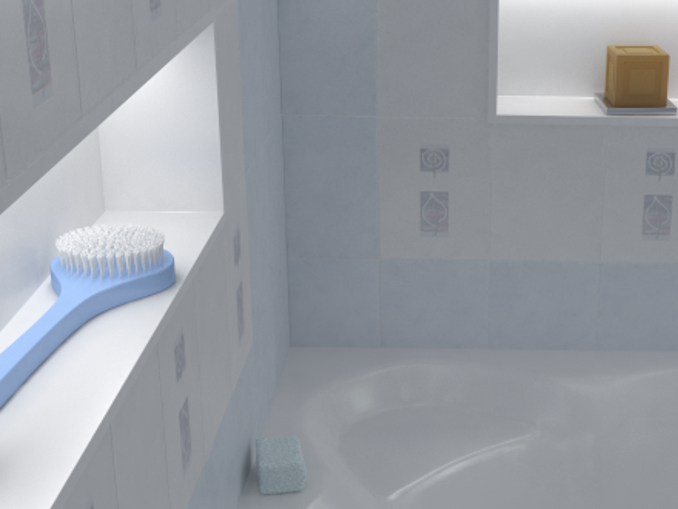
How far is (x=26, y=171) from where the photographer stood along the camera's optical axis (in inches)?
51.9

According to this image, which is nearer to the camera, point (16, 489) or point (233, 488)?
point (16, 489)

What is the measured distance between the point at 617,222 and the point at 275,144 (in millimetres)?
786

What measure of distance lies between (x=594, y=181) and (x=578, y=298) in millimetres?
282

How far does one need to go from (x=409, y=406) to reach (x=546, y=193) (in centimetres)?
57

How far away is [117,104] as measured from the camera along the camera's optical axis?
164 centimetres

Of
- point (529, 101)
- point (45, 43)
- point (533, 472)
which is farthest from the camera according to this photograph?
point (529, 101)

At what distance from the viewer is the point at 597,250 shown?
10.1 ft

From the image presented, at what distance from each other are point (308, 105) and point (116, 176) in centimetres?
80

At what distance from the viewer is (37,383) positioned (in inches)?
66.2

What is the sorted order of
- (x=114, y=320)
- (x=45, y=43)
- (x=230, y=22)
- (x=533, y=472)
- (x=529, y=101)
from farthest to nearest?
(x=529, y=101), (x=533, y=472), (x=230, y=22), (x=114, y=320), (x=45, y=43)

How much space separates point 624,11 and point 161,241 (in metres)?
1.52

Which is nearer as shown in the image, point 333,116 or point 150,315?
point 150,315

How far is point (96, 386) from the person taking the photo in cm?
167

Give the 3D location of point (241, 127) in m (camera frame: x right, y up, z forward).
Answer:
(-0.17, 0.23, 2.53)

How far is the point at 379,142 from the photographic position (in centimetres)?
305

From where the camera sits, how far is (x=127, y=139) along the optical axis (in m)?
2.31

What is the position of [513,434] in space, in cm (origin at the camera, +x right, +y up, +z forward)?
(38, -39, 296)

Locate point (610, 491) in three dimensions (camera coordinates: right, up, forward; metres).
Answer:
(0.60, -0.52, 2.96)

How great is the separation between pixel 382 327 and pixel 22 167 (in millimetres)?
1933

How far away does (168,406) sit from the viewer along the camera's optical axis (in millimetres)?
1942

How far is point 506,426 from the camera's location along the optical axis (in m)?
2.99

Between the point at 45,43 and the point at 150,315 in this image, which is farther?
the point at 150,315
